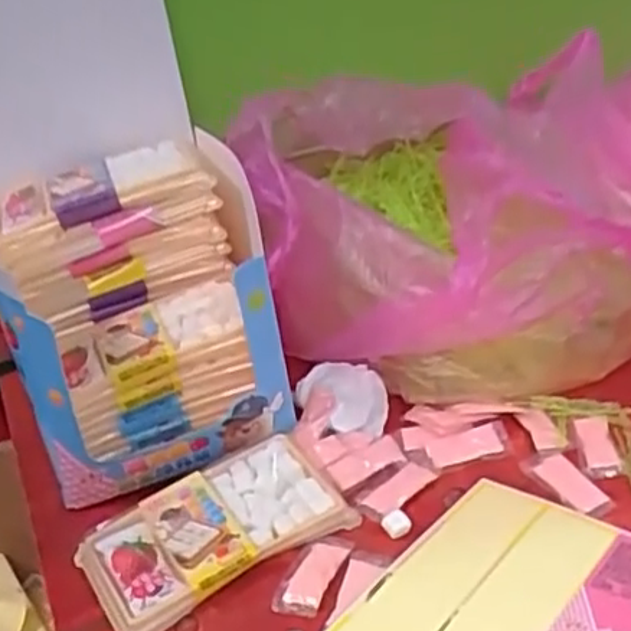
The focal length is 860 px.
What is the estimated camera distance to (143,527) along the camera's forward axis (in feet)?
1.529

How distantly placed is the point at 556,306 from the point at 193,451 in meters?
0.229

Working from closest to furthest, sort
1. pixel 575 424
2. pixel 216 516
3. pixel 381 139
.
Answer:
1. pixel 216 516
2. pixel 575 424
3. pixel 381 139

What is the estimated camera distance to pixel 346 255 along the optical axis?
1.791 feet

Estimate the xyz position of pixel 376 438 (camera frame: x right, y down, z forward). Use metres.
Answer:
(0.037, 0.074, 0.514)

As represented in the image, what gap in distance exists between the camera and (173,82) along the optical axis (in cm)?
56.6

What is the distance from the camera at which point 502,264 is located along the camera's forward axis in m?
0.487

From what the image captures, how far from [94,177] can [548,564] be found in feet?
1.146

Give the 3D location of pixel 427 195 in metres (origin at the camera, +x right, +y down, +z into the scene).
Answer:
(0.083, -0.089, 0.632)

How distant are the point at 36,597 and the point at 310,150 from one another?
33.81 inches

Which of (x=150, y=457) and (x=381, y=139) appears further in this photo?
(x=381, y=139)

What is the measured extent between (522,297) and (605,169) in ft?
0.976

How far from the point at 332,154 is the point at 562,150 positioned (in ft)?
0.613

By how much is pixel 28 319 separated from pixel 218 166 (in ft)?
0.564

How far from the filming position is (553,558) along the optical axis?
0.416 metres

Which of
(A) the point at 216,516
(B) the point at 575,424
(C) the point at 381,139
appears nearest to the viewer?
(A) the point at 216,516

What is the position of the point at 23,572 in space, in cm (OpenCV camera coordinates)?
(-41.7, 36.8, 122.7)

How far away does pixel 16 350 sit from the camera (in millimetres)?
469

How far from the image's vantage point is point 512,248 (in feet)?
1.574

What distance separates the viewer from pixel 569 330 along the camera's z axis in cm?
50.4

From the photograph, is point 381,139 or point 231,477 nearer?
point 231,477

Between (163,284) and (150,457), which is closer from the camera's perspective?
(150,457)

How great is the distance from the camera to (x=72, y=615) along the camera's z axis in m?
0.443
